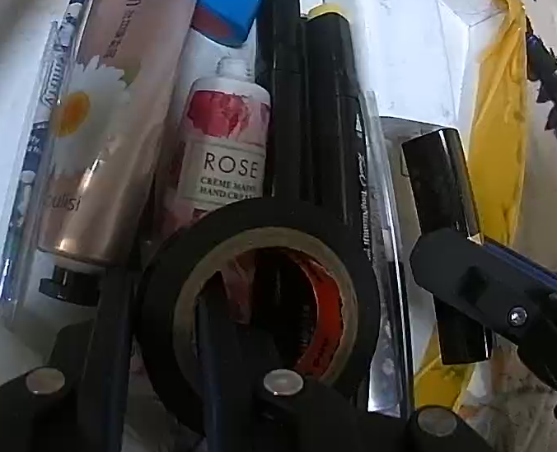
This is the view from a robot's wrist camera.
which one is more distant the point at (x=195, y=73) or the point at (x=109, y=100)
The point at (x=195, y=73) is further.

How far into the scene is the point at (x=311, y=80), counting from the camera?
Somewhere near 16.0 centimeters.

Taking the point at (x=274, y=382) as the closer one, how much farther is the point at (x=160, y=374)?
By about 2.5 centimeters.

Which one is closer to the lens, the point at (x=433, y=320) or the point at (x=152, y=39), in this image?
It looks like the point at (x=152, y=39) is nearer.

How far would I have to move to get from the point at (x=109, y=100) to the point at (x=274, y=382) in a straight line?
I get 8.2 centimeters.

